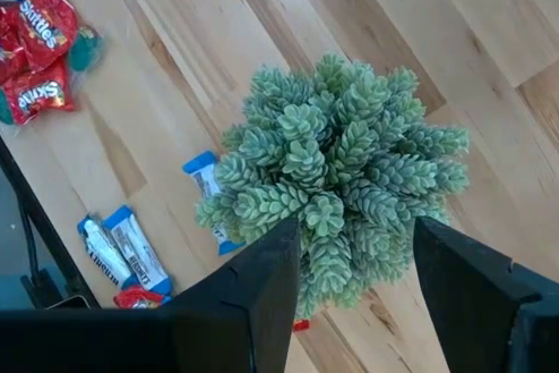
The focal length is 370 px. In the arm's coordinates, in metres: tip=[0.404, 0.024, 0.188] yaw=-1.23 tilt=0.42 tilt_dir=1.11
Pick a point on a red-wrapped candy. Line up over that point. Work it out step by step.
Red-wrapped candy: pixel (5, 53)
Going straight down, the gripper lands at: (395, 199)
Error right in the picture ~ -0.405 m
Error up in the picture ~ 0.120 m
Picture right, in the arm's axes = (cos(yaw), sin(yaw)) = (cos(-1.23), sin(-1.23)) = (0.334, -0.942)
Picture up, in the arm's axes = (-sin(yaw), cos(yaw)) = (0.942, 0.334)
Move = error right * picture right + error up * picture up = -0.405 * (0.334, -0.942) + 0.120 * (0.942, 0.334) = (-0.022, 0.422) m
Target = tip + move = (0.404, 0.024) + (-0.022, 0.422) = (0.382, 0.446) m
Length of the move = sqrt((-0.022)**2 + 0.422**2) = 0.423 m
Lined up before the move (within 0.02 m)? 0.423 >= 0.02, so no
